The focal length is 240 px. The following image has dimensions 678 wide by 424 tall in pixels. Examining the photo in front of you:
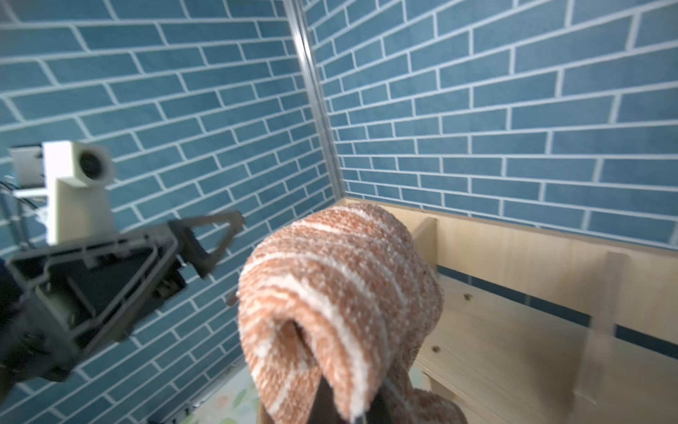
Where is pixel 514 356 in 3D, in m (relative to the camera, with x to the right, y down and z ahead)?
(0.201, 0.149, 0.275)

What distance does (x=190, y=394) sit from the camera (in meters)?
0.624

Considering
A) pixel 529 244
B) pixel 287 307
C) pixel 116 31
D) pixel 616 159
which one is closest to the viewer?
pixel 287 307

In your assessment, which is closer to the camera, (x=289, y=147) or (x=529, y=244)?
(x=529, y=244)

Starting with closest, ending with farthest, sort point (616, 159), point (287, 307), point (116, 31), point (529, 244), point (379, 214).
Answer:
point (287, 307), point (379, 214), point (529, 244), point (616, 159), point (116, 31)

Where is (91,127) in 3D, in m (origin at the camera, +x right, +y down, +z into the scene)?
(-0.470, -0.160, 0.447)

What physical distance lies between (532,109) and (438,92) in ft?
0.538

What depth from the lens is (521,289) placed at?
303 mm

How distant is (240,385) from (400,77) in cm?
79.7

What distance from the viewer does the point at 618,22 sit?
0.297 meters

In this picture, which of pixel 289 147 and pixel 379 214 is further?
pixel 289 147

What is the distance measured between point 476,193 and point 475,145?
0.098 m

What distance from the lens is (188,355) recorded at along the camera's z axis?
61.1cm

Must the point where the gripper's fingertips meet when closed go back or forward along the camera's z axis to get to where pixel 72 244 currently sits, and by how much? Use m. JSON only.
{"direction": "forward", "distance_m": 0.052}

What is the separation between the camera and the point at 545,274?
0.276 m

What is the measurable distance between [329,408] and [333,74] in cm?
72.6

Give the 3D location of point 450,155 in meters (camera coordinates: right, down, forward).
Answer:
(0.238, -0.126, 0.518)

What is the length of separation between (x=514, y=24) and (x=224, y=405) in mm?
917

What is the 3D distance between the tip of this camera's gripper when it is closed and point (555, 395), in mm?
280

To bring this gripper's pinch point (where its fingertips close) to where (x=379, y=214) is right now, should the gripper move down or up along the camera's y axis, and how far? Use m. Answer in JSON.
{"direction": "up", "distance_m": 0.052}

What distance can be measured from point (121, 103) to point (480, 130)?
0.702 metres

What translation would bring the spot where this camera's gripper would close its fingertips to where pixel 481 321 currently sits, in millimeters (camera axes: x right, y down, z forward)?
(189, 79, 226)

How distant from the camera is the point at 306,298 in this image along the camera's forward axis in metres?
0.065

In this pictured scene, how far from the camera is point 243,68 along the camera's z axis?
599mm

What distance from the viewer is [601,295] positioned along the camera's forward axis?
0.618ft

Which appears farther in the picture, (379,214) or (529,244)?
(529,244)

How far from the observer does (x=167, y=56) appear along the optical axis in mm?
500
